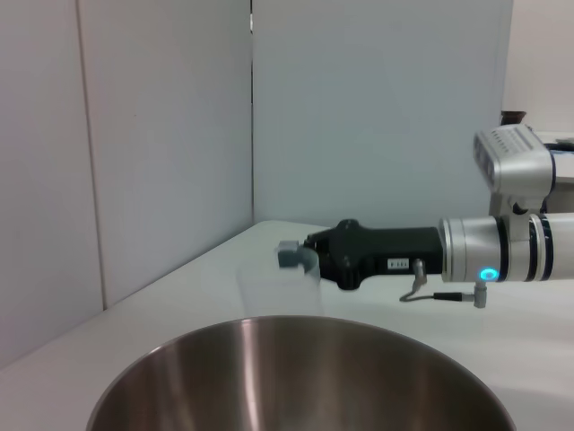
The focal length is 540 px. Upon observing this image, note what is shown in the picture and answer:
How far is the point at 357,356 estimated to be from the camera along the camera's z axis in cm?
38.6

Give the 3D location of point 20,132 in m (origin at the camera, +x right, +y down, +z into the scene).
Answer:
(-0.228, -0.075, 0.483)

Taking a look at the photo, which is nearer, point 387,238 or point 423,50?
point 387,238

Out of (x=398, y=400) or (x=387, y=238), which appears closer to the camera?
(x=398, y=400)

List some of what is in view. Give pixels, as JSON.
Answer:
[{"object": "translucent grain cup", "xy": [277, 285]}]

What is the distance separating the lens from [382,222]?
3.044 feet

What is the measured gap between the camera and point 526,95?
2383 millimetres

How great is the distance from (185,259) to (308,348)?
0.396 m

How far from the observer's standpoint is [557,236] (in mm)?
446

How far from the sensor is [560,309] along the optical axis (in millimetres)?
624

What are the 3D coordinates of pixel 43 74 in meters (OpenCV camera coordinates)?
(-0.215, -0.129, 0.499)

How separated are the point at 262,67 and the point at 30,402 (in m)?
0.627

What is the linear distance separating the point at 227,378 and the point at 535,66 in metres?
2.379

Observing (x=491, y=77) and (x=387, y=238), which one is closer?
(x=387, y=238)

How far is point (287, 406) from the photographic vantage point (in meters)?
0.392

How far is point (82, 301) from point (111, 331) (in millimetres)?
48

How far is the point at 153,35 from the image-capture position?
64.2 cm

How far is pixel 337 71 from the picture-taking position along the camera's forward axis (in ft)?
2.880
